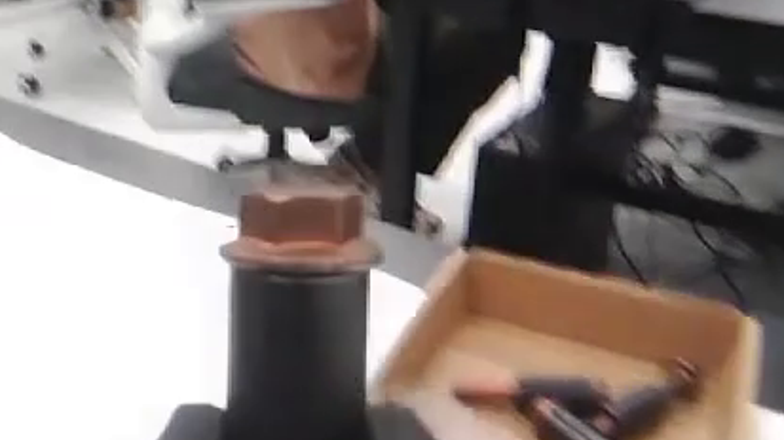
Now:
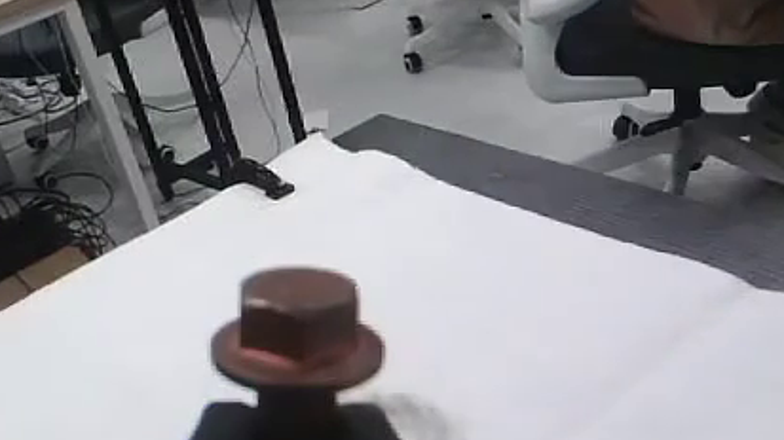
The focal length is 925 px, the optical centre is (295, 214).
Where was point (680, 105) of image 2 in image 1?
[268, 147]
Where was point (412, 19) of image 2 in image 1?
[34, 46]
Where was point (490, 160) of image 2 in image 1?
[85, 138]
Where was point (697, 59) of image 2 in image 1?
[284, 103]
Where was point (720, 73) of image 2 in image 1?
[301, 116]
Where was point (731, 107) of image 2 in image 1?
[312, 156]
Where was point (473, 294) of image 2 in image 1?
[52, 246]
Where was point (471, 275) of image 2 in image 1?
[52, 231]
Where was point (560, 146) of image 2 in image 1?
hidden
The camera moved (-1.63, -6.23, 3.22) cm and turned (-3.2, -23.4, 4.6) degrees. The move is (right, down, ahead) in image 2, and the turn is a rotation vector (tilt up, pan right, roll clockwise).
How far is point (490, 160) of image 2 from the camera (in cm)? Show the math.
Same point in image 1: (85, 138)
Lens distortion: small
Without the rotation = (85, 138) rotated by (3.2, 23.4, -4.6) degrees = (460, 88)
Parallax in y = 88 - 160 = -72 px
Pixels from centre = 88 - 214 = -126 px
Depth = (focal length * move down - pixels from centre * move ahead) / parallax = (925 * (-6.23) - (-126) * 3.22) / (-72) = (-5762.75 - (-405.72)) / (-72) = -5357.03 / (-72) = 74.4 cm
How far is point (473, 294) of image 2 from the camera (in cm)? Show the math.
Same point in image 1: (52, 246)
Lens distortion: small
Without the rotation = (52, 246) rotated by (3.2, 23.4, -4.6) degrees = (437, 197)
Parallax in y = 197 - 294 = -97 px
Pixels from centre = 197 - 214 = -17 px
Depth = (focal length * move down - pixels from centre * move ahead) / parallax = (925 * (-6.23) - (-17) * 3.22) / (-97) = (-5762.75 - (-54.74)) / (-97) = -5708.01 / (-97) = 58.8 cm
